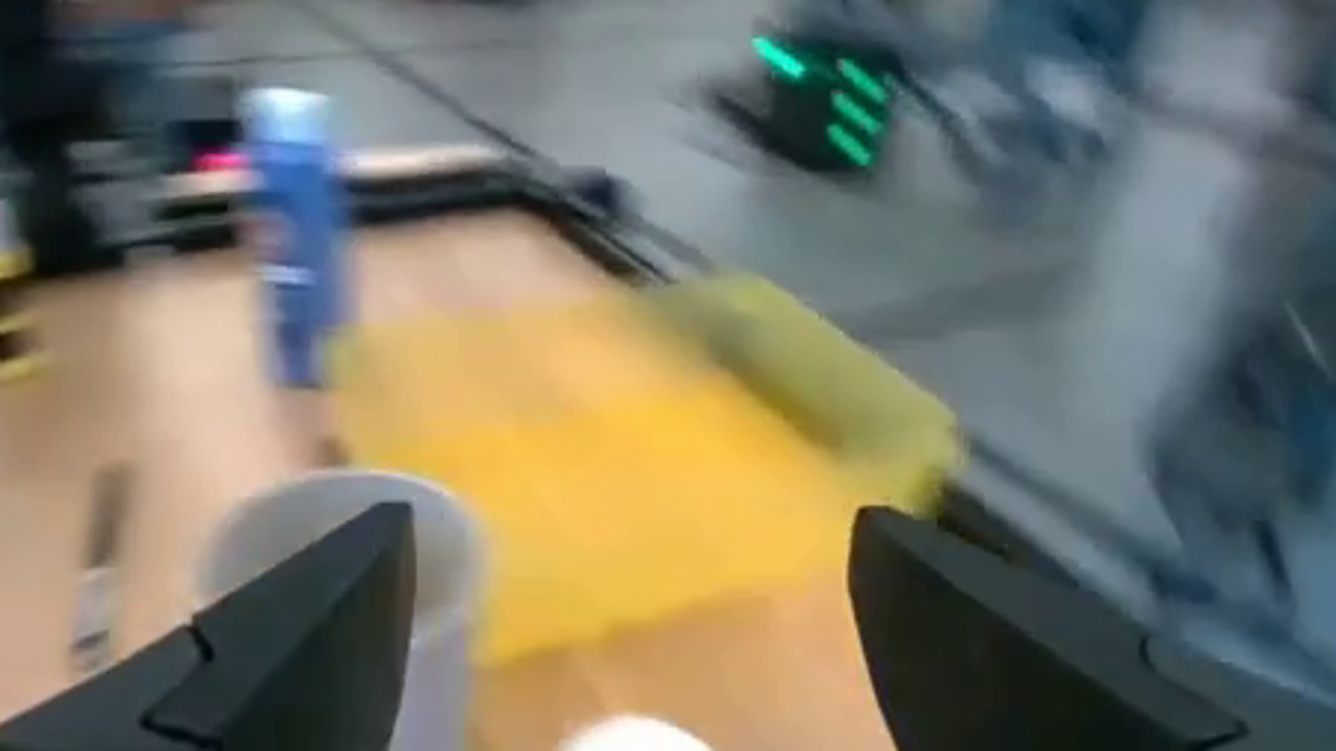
In the robot's view, is the blue bottle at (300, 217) narrower than 2 centimeters? Return JSON.

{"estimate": false}

Give the horizontal direction the blue bottle has to move in to be centred in the image. Return JSON.

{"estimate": "right"}

